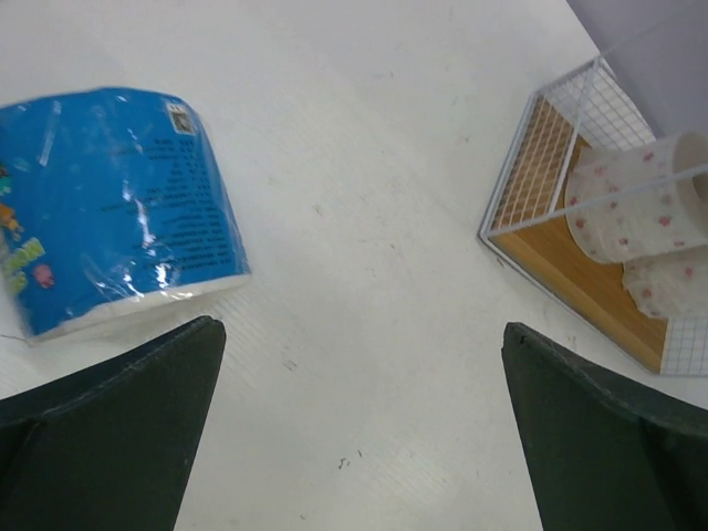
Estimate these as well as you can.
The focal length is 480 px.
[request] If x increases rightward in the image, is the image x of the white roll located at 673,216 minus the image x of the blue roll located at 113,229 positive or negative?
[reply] Positive.
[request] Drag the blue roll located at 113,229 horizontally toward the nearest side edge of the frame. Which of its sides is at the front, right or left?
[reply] Left.
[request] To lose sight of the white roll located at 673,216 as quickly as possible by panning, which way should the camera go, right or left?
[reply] Left.
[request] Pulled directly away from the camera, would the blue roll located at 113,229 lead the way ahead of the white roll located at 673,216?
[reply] No.
